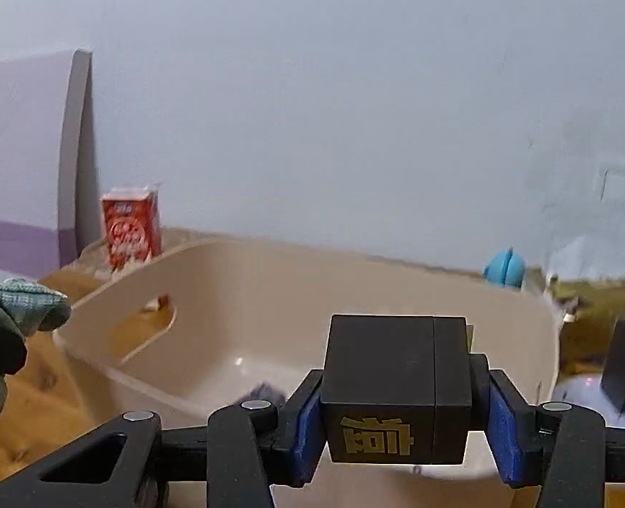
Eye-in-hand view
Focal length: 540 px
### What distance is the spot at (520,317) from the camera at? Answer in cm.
about 36.0 cm

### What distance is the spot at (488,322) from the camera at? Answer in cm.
about 37.8 cm

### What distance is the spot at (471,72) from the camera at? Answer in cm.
about 61.4 cm

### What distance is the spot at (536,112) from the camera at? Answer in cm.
about 59.9 cm

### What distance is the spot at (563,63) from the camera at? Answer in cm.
about 56.5 cm

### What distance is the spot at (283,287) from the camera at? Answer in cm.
about 45.3 cm

